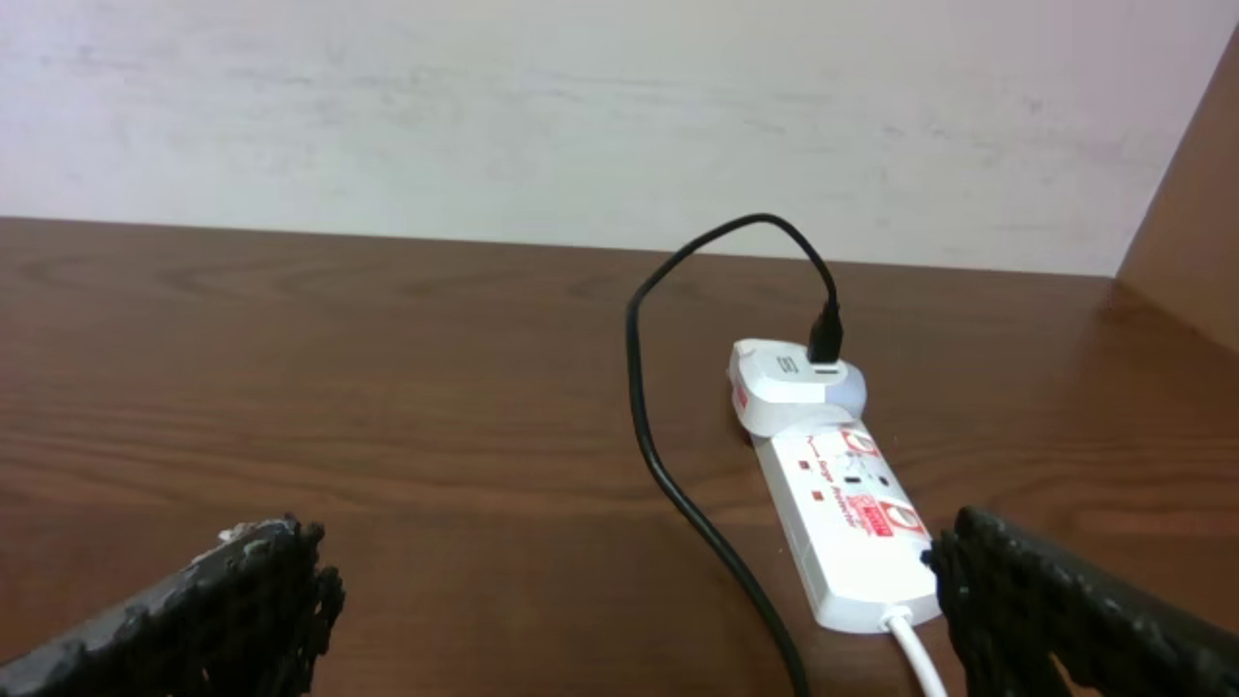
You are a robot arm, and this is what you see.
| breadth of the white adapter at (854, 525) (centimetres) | 6 |
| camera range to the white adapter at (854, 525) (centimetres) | 30 |
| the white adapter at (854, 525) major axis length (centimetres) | 15 |
